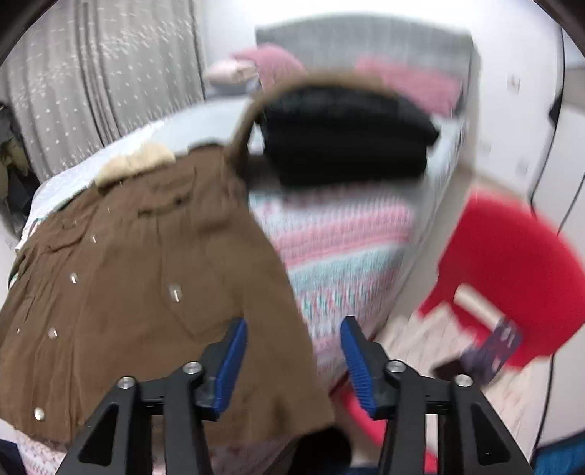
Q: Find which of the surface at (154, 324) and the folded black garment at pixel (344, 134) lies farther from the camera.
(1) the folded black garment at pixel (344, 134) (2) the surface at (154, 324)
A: 1
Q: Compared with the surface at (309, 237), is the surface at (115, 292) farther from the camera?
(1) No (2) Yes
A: 1
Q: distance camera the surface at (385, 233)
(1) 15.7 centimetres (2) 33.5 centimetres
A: 2
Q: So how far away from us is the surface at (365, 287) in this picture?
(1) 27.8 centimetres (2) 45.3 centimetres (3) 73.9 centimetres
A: 1
